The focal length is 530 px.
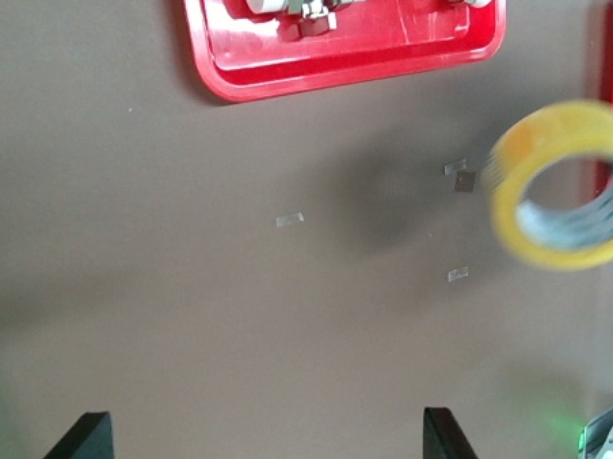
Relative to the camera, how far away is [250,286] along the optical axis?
492 millimetres

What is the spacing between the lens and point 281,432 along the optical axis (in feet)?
1.81

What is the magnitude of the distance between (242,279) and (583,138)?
305mm

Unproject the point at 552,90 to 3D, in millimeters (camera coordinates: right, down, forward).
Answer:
(300, -170, 635)

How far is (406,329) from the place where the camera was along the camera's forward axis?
608 mm

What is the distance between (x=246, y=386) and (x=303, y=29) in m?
0.34

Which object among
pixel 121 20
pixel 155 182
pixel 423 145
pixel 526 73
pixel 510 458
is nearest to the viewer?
pixel 121 20

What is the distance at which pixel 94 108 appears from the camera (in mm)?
389

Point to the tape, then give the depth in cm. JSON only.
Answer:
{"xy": [571, 180], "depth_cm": 69.6}

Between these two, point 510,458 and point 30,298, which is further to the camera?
point 510,458

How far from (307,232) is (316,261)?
0.03m

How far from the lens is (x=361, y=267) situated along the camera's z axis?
553mm

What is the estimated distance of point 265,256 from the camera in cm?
49.3

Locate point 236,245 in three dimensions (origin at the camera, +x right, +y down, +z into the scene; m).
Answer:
(-0.063, 0.015, 0.475)

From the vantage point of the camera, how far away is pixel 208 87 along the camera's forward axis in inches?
15.85

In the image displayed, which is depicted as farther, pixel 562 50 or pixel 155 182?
pixel 562 50

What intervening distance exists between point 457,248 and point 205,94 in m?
0.35

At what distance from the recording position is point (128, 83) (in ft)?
1.30
